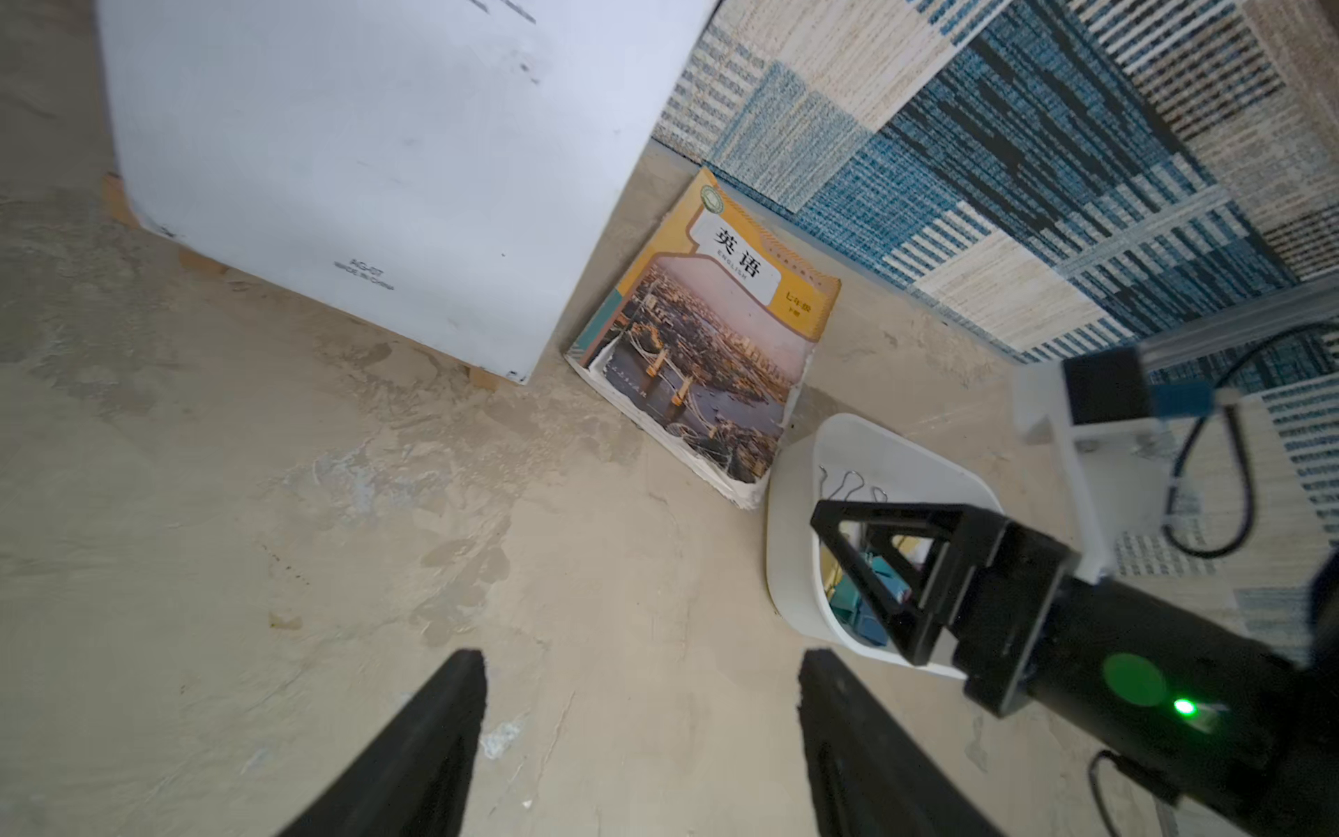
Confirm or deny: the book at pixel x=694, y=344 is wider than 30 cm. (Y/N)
N
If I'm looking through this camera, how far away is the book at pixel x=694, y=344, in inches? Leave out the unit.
15.1
